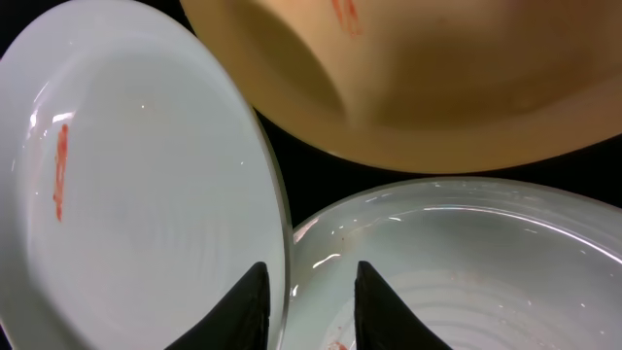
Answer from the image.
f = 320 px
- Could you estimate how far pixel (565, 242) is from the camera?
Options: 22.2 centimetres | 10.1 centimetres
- 10.1 centimetres
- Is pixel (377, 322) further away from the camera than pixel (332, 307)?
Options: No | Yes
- No
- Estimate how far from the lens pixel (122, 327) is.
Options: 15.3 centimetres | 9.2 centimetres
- 15.3 centimetres
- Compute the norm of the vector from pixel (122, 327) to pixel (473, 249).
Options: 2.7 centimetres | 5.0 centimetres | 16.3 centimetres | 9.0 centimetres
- 16.3 centimetres
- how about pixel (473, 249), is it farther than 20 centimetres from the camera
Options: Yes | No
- No
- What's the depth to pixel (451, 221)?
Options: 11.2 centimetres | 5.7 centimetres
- 11.2 centimetres
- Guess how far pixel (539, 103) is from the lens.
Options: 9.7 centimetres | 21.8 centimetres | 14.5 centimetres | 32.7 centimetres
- 9.7 centimetres
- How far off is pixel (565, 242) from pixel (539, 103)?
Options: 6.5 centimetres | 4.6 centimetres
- 4.6 centimetres
